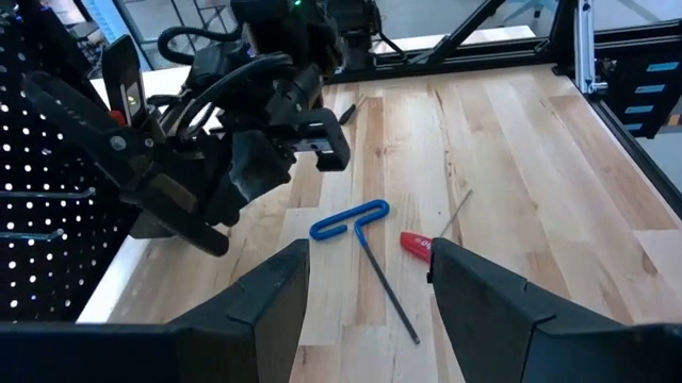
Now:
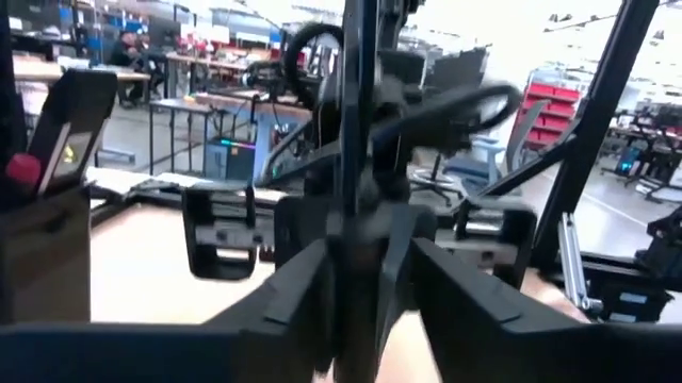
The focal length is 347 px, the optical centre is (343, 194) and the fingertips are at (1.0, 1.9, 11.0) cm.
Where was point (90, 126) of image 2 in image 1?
[133, 78]
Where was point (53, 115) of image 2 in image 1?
[112, 83]
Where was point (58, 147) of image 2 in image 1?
[124, 99]
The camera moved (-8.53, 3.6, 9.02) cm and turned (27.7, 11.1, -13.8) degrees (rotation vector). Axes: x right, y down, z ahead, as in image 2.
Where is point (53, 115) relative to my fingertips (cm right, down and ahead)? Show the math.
In image 1: (112, 83)
Lens distortion: small
Without the rotation = (112, 83) rotated by (-27.7, -11.1, 13.8) degrees = (41, 186)
Parallax in y = 186 - 115 = 71 px
Pixels from centre = 186 - 194 = -8 px
Depth = (focal length · move down - pixels from centre · move ahead) / parallax = (347 · 3.6 - (-8) · 9.02) / 71 = (1249.2 - (-72.16)) / 71 = 1321.36 / 71 = 18.6 cm
Right of the camera ≈ -15.8 cm
Down from the camera ≈ -4.3 cm
From the fingertips = (right, down, depth) - fingertips = (-15.8, -4.3, 18.6) - (1.0, 1.9, 11.0) = (-16.8, -6.2, 7.6) cm
Between the fingers? no
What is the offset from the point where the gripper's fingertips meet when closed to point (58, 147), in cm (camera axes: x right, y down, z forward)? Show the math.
In image 1: (124, 99)
Lens distortion: small
Without the rotation = (124, 99) rotated by (-27.7, -11.1, 13.8) degrees = (44, 204)
Parallax in y = 204 - 147 = 57 px
Pixels from centre = 204 - 194 = 10 px
Depth = (focal length · move down - pixels from centre · move ahead) / parallax = (347 · 3.6 - 10 · 9.02) / 57 = (1249.2 - 90.2) / 57 = 1159 / 57 = 20.3 cm
Right of the camera ≈ -16.9 cm
Down from the camera ≈ -2.8 cm
From the fingertips = (right, down, depth) - fingertips = (-16.9, -2.8, 20.3) - (1.0, 1.9, 11.0) = (-17.9, -4.7, 9.3) cm
Between the fingers? no
